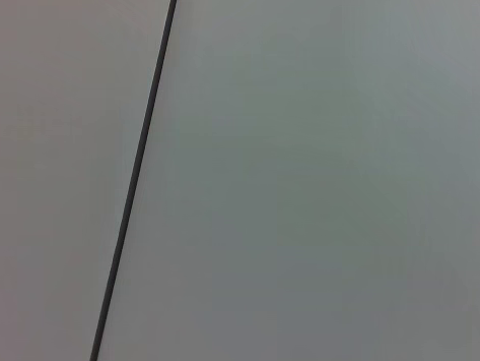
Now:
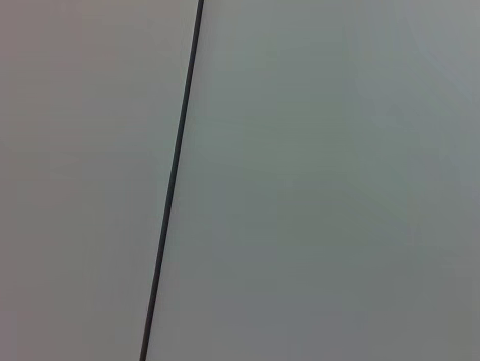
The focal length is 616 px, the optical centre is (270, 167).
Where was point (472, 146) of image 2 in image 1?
[479, 124]
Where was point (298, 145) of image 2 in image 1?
[288, 111]
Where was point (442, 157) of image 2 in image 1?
[446, 133]
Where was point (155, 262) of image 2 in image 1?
[119, 232]
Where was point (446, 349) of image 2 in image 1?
[438, 344]
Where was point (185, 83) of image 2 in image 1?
[164, 32]
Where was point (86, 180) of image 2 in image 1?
[44, 133]
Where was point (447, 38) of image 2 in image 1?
[458, 2]
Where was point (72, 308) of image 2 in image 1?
[19, 278]
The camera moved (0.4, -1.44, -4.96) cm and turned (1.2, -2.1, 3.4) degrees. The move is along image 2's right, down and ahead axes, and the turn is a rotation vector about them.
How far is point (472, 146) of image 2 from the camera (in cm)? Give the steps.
In image 1: (479, 124)
Lens distortion: small
Corrected for the turn = (479, 124) rotated by (-1.2, 2.1, -3.4) degrees = (502, 123)
Parallax in x = 502 - 472 = 30 px
Pixels from centre = 502 - 270 = 232 px
Depth = (focal length * move right - pixels from centre * move ahead) / parallax = (616 * 0.4 - 232 * (-4.96)) / 30 = (246.4 - (-1150.72)) / 30 = 1397.12 / 30 = 46.6 cm
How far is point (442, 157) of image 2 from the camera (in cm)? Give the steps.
In image 1: (446, 133)
Lens distortion: small
Corrected for the turn = (446, 133) rotated by (-1.2, 2.1, -3.4) degrees = (468, 134)
Parallax in x = 468 - 442 = 26 px
Pixels from centre = 468 - 270 = 198 px
Depth = (focal length * move right - pixels from centre * move ahead) / parallax = (616 * 0.4 - 198 * (-4.96)) / 26 = (246.4 - (-982.08)) / 26 = 1228.48 / 26 = 47.2 cm
